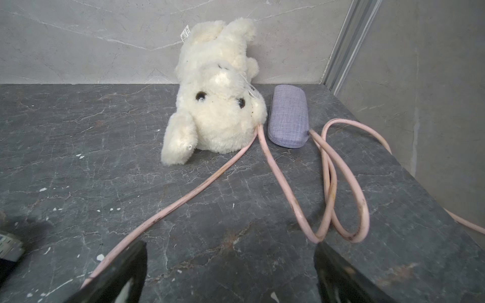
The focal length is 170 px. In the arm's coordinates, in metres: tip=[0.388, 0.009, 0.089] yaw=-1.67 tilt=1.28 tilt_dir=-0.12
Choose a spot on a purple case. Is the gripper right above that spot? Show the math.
Purple case: pixel (288, 118)
Spot straight below the gripper: (229, 283)
Error right in the image ≈ 0.087 m
Error up in the image ≈ 0.195 m
Image right, in the arm's axes = (cos(yaw), sin(yaw)) = (cos(-1.67), sin(-1.67)) = (-0.099, -0.995)
Image up, in the arm's axes = (-sin(yaw), cos(yaw)) = (0.995, -0.099)
Move = error right × image right + error up × image up = 0.087 × (-0.099, -0.995) + 0.195 × (0.995, -0.099) = (0.185, -0.106) m
New position = tip + move = (0.388, 0.009) + (0.185, -0.106) = (0.573, -0.097) m
Length of the move = √(0.185² + (-0.106)²) = 0.213 m
Lined up (within 0.02 m)? 0.213 ≥ 0.02, so no
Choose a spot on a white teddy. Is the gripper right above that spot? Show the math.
White teddy: pixel (217, 105)
Spot straight below the gripper: (229, 283)
Error right in the image ≈ -0.019 m
Error up in the image ≈ 0.141 m
Image right, in the arm's axes = (cos(yaw), sin(yaw)) = (cos(-1.67), sin(-1.67)) = (-0.099, -0.995)
Image up, in the arm's axes = (-sin(yaw), cos(yaw)) = (0.995, -0.099)
Move = error right × image right + error up × image up = -0.019 × (-0.099, -0.995) + 0.141 × (0.995, -0.099) = (0.142, 0.005) m
New position = tip + move = (0.388, 0.009) + (0.142, 0.005) = (0.530, 0.014) m
Length of the move = √(0.142² + 0.005²) = 0.142 m
Lined up (within 0.02 m)? 0.142 ≥ 0.02, so no
